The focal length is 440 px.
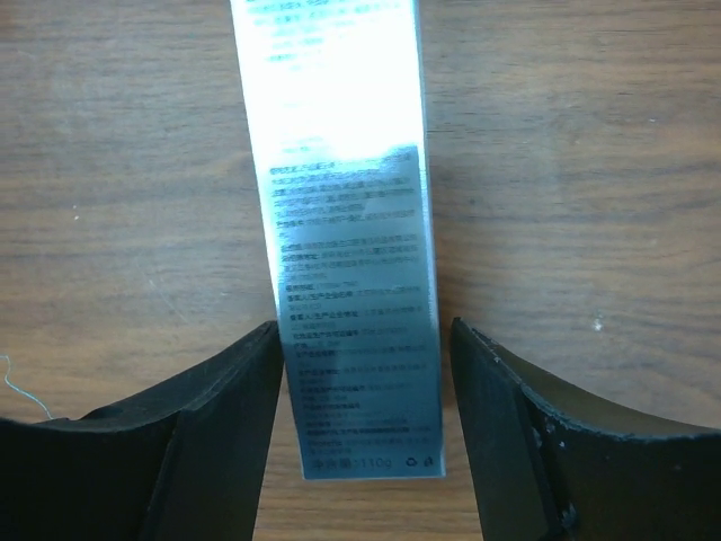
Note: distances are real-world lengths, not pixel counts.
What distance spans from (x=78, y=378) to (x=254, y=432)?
10.5 centimetres

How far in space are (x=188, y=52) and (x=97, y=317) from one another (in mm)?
102

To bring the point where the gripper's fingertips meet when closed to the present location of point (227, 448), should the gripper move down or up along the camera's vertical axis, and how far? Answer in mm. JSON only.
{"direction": "down", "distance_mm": 18}

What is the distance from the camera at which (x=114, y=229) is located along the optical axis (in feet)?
0.518

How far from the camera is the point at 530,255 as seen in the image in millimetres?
149

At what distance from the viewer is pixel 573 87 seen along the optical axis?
136mm

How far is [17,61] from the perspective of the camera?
14.6 centimetres

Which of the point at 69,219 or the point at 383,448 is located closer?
the point at 383,448

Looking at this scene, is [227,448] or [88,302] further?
[88,302]

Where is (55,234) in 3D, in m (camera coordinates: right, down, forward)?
(-0.115, -0.016, 0.160)

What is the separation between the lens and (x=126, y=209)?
0.511 feet

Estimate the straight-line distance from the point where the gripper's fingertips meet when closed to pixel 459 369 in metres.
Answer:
0.034

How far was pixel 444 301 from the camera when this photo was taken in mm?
155

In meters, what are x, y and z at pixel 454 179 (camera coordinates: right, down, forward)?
(0.028, -0.032, 0.145)

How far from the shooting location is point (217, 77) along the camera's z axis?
0.469ft

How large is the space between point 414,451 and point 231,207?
0.099 metres

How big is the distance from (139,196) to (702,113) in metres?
0.186

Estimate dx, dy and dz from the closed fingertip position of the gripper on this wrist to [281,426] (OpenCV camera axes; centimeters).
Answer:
(-3.3, 4.0, 2.2)

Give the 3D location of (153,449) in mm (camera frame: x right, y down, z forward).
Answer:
(-30, 24, 62)

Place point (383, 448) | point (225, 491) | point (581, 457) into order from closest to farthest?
point (581, 457) → point (225, 491) → point (383, 448)

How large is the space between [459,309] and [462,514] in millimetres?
86

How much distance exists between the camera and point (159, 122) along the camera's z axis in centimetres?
14.8

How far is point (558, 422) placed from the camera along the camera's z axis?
6.6 centimetres

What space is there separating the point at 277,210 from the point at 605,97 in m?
0.106

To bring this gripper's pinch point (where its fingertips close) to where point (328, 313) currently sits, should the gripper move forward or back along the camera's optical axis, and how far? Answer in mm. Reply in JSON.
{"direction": "back", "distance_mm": 29}

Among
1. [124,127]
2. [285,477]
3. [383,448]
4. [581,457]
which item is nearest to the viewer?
[581,457]

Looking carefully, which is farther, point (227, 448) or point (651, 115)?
point (651, 115)
